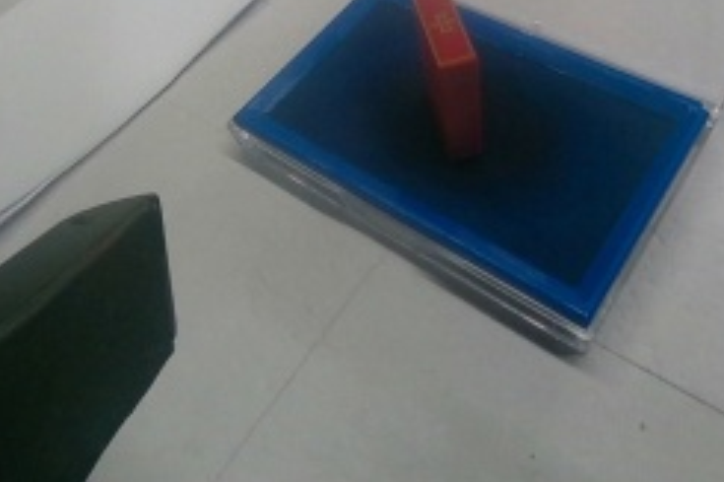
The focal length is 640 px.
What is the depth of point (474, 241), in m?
0.183
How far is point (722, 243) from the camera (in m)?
0.191
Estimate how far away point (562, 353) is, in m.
0.178
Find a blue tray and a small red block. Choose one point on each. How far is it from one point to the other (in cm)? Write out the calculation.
Blue tray: pixel (622, 246), depth ≈ 17.7 cm
Small red block: pixel (453, 69), depth ≈ 16.3 cm
Offset in the image plane ≈ 6.6 cm
Depth offset = 17.7 − 16.3 = 1.4 cm
Total distance = √(offset in the image plane² + depth offset²) = √(6.6² + 1.4²) = 6.7 cm
